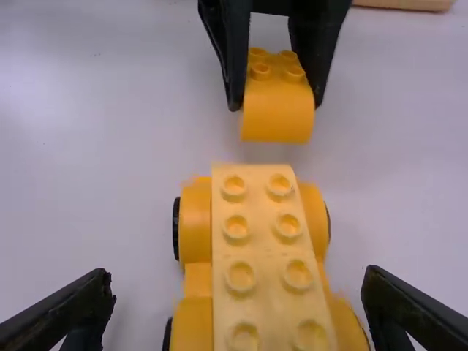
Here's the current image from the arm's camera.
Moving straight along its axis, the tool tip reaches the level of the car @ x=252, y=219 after 1.0 centimeters.
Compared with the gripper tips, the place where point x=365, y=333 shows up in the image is lower.
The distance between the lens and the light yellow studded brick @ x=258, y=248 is 8.9 centimeters.
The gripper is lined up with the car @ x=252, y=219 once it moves 0.5 centimeters to the right and 1.9 centimeters up.
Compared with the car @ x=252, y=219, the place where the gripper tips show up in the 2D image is lower.
